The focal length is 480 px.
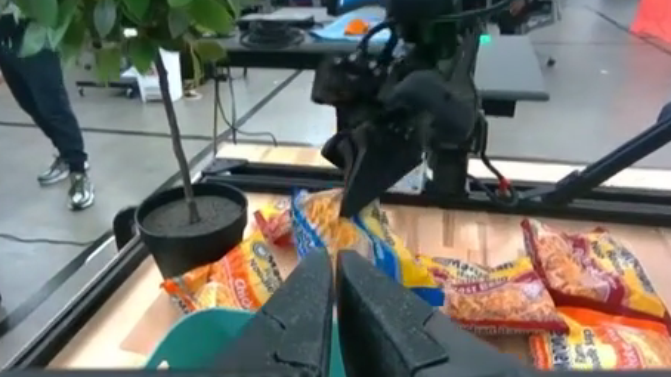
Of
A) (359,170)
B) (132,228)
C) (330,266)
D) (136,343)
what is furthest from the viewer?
(132,228)

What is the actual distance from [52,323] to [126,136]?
3208 mm

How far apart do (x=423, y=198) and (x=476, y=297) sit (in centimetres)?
23.7

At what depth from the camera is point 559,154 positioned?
2.920m

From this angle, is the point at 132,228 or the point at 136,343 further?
the point at 132,228

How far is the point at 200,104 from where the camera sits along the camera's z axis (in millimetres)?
3832

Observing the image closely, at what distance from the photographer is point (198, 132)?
3.306 meters

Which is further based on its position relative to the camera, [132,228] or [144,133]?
[144,133]

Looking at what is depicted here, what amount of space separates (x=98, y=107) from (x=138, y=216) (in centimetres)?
405.9

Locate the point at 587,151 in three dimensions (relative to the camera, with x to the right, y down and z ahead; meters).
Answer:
(1.471, -0.217, 2.953)

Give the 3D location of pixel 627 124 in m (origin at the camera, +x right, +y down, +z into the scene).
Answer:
(1.897, -0.416, 3.305)

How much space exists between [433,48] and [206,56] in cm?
20.4

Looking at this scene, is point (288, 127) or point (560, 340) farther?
point (288, 127)

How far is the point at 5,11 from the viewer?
1.105 feet

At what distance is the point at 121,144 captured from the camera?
3255mm

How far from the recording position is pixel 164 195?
54.0cm

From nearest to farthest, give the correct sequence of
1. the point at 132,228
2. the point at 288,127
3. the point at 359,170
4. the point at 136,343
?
the point at 359,170, the point at 136,343, the point at 132,228, the point at 288,127

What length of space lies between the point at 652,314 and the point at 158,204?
516mm

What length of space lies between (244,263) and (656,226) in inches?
21.18

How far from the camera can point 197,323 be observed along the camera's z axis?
0.382m

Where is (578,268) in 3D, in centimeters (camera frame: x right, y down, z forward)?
(25.3, 8.4, 52.6)

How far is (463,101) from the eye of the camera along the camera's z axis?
360mm

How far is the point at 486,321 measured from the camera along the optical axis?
1.527 feet
